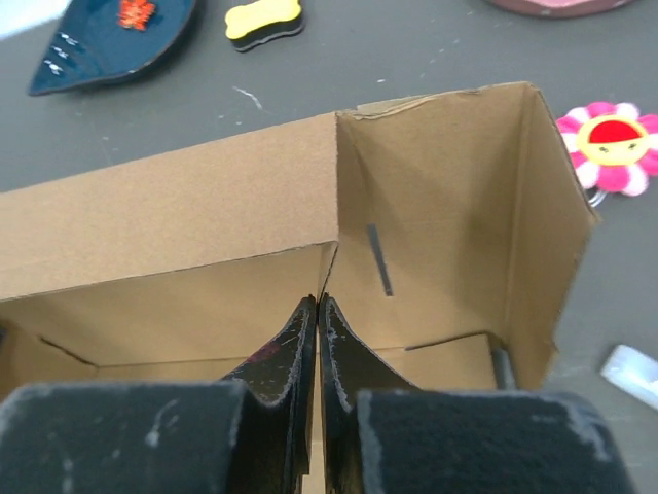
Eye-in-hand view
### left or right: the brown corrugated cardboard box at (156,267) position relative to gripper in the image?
Left.

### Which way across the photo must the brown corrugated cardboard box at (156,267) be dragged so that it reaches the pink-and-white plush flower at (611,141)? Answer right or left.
Right.

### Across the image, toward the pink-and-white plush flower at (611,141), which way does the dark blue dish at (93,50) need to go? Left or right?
Right.

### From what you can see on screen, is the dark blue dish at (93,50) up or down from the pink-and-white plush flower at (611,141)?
Up.

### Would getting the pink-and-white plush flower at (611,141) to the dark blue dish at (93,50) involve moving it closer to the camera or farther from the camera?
Farther.

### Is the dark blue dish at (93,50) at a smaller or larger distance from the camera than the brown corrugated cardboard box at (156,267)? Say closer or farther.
Farther.

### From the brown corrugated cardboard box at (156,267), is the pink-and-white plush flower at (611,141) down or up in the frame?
Up.

